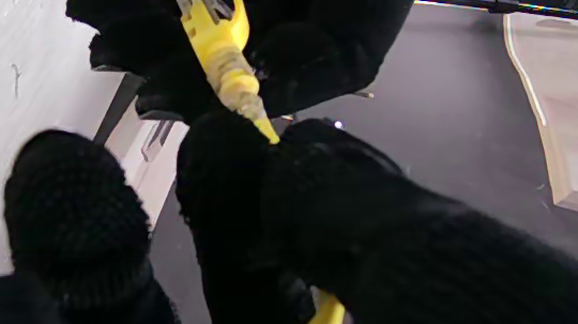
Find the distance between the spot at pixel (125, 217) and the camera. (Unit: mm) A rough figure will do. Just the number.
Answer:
86
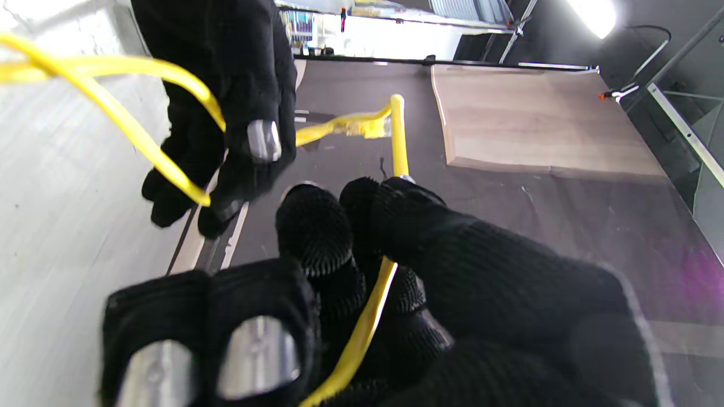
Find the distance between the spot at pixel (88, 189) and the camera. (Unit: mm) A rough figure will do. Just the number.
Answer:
342
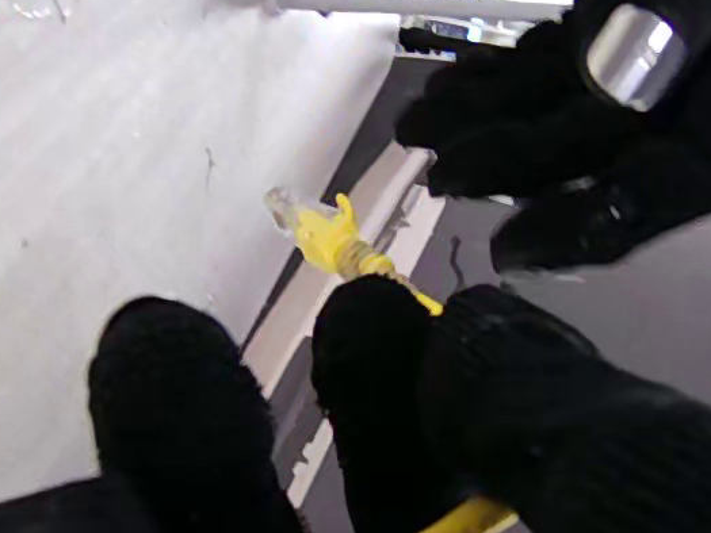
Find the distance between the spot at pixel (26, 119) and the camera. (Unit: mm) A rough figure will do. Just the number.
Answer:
249
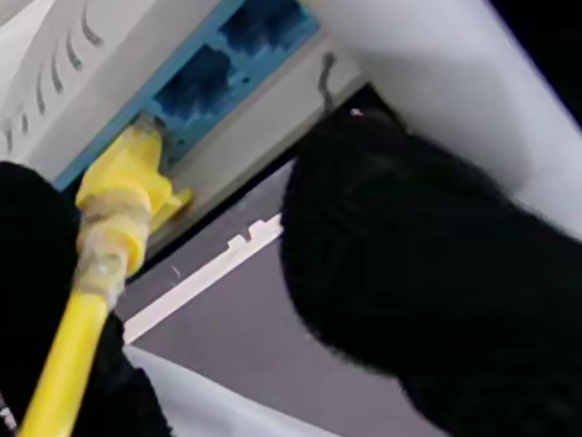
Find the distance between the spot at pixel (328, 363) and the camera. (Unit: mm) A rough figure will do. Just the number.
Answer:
492
